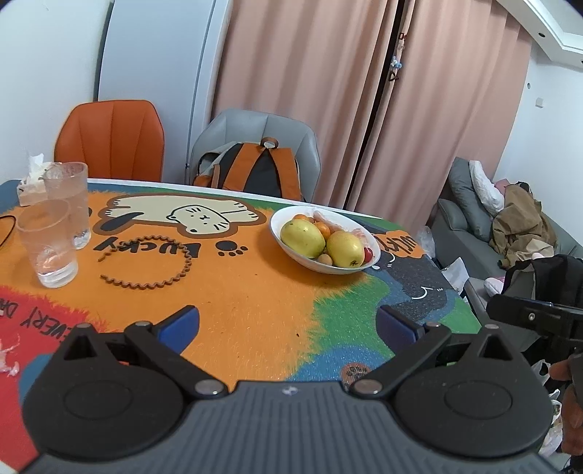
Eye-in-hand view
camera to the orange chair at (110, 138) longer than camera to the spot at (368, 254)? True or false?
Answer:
True.
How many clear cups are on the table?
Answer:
There are two clear cups on the table.
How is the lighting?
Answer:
Bright and fairly even
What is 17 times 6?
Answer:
17 times 6 is 102.
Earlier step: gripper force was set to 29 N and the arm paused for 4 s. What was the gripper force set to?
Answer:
29 N
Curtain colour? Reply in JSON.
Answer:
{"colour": "pinkish beige"}
